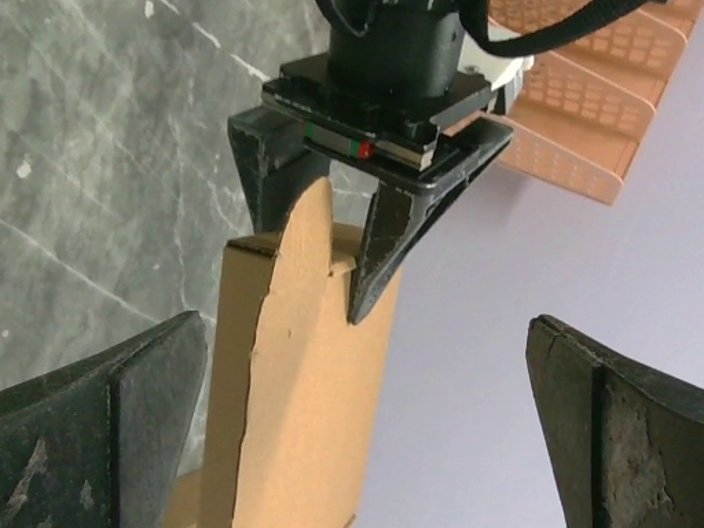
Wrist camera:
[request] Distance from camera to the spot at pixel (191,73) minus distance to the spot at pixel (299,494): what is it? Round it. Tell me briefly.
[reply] Around 11 cm deeper.
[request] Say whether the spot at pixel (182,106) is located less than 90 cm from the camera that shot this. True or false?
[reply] true
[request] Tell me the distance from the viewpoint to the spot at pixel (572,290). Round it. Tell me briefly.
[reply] Roughly 64 cm from the viewpoint.
